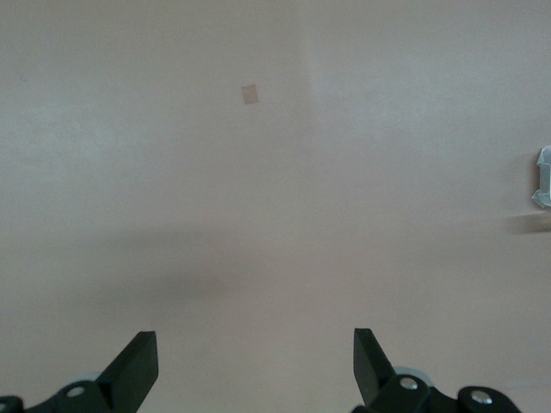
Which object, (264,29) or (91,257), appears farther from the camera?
(91,257)

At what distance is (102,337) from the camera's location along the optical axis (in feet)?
1.99

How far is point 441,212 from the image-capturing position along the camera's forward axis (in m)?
0.57

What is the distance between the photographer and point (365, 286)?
0.59 meters

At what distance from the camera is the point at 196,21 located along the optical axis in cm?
52.7

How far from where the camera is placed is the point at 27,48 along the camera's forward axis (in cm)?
53.4

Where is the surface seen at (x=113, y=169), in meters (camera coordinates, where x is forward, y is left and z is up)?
(0.562, 0.279, 0.070)

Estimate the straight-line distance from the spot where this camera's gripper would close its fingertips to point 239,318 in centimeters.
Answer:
46.2

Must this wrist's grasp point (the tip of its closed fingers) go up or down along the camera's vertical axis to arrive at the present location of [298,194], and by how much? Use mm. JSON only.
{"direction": "up", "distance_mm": 88}

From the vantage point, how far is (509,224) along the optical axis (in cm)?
57.6

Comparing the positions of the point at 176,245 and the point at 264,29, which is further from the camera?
the point at 176,245

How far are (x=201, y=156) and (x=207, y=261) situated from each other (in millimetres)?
184

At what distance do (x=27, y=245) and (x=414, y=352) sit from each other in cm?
72.3

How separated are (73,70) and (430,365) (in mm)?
809

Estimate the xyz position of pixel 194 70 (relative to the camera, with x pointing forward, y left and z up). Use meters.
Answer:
(0.539, 0.136, 0.226)

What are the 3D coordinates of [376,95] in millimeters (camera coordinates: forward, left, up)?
(544, -161, 187)

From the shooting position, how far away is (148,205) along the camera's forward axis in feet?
1.87

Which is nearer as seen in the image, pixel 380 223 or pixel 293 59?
pixel 293 59

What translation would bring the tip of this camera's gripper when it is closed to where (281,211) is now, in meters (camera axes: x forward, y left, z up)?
(0.409, -0.017, 0.061)

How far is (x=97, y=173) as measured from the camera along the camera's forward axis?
0.56m

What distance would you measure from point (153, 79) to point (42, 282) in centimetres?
41.0

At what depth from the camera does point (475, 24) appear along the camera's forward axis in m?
0.53

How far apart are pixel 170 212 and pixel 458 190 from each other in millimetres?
494

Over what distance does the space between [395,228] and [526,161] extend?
24.6 cm

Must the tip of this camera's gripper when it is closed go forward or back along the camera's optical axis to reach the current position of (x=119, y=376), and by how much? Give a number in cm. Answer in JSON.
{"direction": "back", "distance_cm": 4.9}
